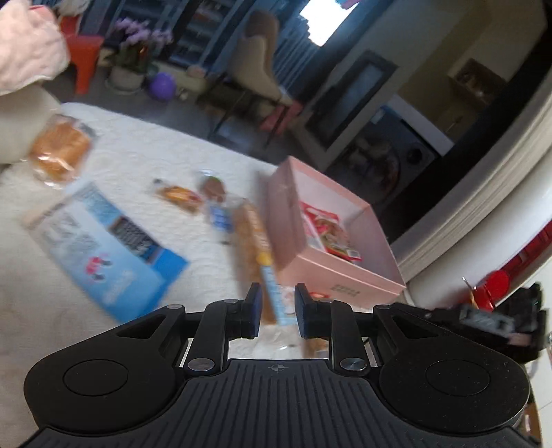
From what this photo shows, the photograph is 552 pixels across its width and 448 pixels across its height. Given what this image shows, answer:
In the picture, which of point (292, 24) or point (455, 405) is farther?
point (292, 24)

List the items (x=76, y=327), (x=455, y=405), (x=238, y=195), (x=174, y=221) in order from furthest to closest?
(x=238, y=195)
(x=174, y=221)
(x=76, y=327)
(x=455, y=405)

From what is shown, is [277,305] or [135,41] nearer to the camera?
[277,305]

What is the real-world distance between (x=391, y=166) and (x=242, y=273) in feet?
5.039

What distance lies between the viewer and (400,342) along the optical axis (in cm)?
6.7

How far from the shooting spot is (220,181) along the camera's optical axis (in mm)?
353

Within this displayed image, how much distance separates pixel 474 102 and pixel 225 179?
7.148 ft

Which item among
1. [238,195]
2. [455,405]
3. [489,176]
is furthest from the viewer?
[489,176]

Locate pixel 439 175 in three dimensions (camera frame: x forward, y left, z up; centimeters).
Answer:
(127.2, -93.0, 30.6)

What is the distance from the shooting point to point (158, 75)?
1361 mm

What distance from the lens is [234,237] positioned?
0.303m

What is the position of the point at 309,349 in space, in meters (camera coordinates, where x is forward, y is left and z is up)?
(0.257, -0.034, -0.130)

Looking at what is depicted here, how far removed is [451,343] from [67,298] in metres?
0.235

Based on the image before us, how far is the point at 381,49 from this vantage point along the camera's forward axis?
5.438 ft

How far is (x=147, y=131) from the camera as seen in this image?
13.21 inches

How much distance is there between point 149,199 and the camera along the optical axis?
26.5cm

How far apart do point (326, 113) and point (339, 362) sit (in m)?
2.312

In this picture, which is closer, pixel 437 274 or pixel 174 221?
pixel 174 221

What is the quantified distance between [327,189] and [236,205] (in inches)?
6.61

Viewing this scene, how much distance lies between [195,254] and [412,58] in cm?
207.9

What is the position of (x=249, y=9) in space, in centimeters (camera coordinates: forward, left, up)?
(147.1, 22.8, 171.7)

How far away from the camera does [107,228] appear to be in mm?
194

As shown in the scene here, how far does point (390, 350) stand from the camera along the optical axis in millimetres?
69
